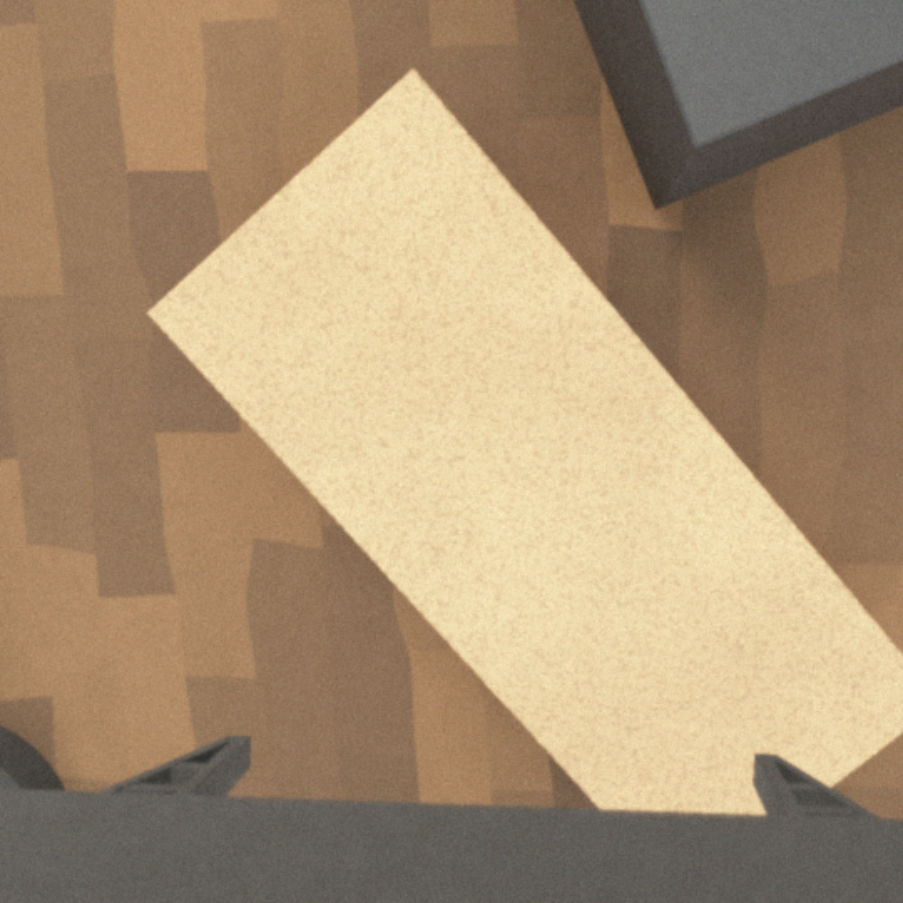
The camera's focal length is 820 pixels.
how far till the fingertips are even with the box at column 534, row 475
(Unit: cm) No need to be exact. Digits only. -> 10
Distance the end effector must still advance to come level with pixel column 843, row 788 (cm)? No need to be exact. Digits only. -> 17
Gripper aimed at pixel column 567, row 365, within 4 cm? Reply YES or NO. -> NO
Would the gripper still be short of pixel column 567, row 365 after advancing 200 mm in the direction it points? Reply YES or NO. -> NO
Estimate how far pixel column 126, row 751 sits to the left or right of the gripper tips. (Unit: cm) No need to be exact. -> left: 16
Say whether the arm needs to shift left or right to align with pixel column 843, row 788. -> right
